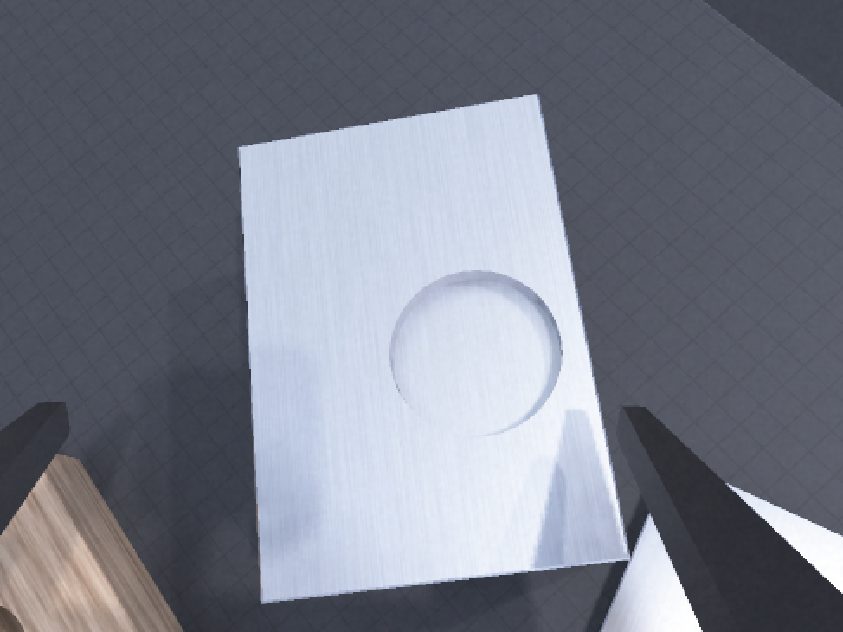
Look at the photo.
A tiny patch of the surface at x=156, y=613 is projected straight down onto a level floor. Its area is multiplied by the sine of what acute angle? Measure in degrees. 0
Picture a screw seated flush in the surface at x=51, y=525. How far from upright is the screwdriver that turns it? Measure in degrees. 0
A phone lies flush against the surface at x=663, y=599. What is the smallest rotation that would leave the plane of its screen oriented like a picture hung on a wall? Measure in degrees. 90
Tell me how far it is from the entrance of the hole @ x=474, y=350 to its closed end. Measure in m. 0.006
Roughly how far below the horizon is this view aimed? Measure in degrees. 71
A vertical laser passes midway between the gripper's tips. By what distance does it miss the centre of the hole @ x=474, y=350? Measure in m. 0.031
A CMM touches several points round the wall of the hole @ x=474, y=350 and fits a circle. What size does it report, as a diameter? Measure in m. 0.039
